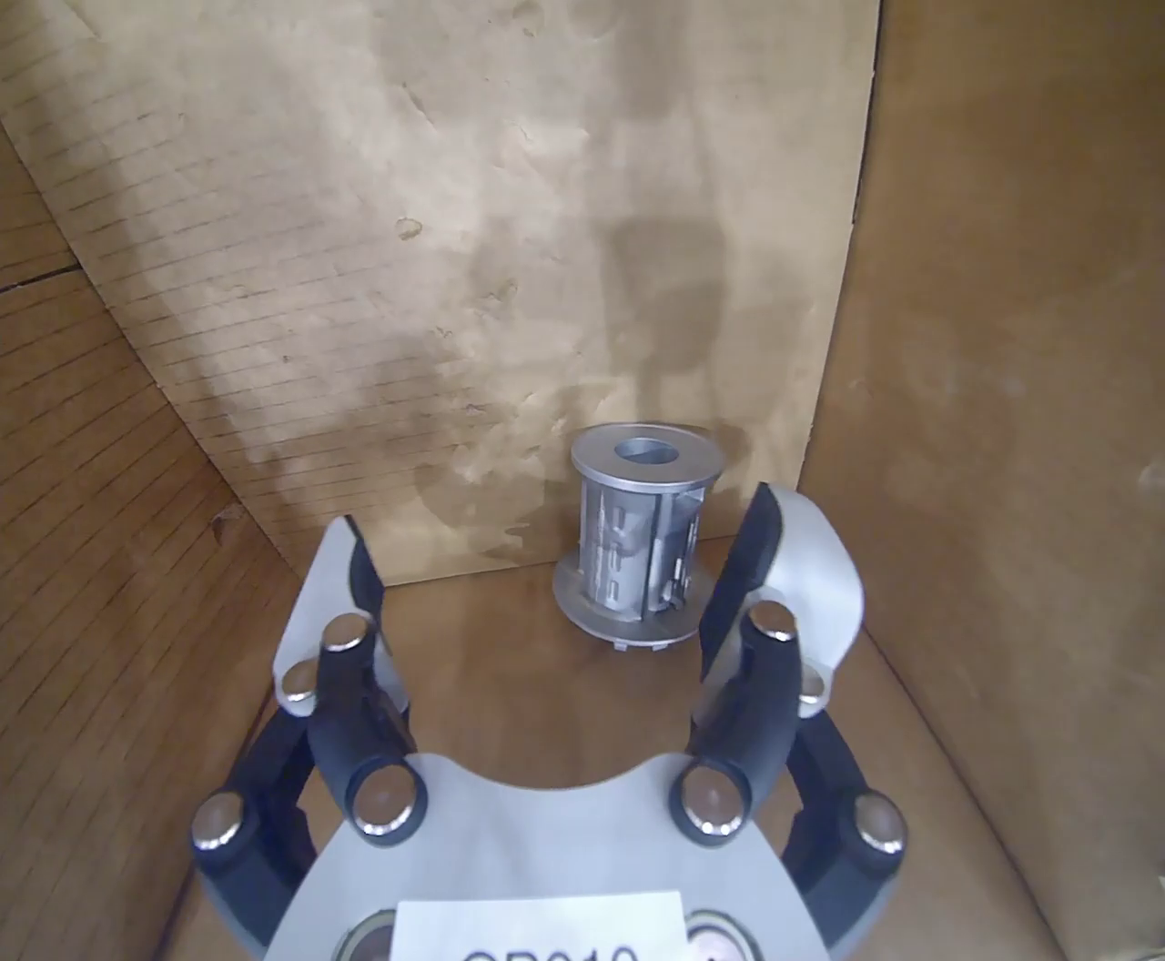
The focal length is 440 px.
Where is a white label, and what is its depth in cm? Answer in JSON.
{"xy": [608, 925], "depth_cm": 4.7}
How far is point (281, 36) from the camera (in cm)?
8.9
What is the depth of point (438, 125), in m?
0.103
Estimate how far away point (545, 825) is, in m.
0.056
